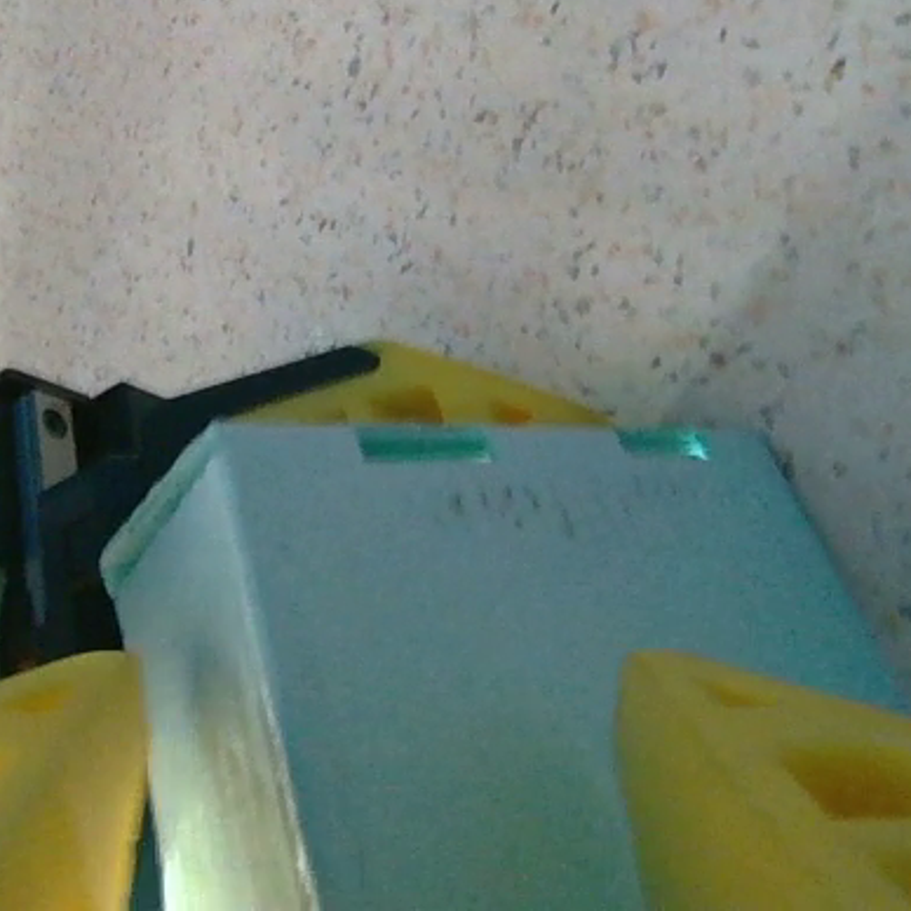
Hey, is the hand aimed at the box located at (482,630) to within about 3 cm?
Yes.

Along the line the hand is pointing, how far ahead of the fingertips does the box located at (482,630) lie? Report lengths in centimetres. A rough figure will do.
1 cm.

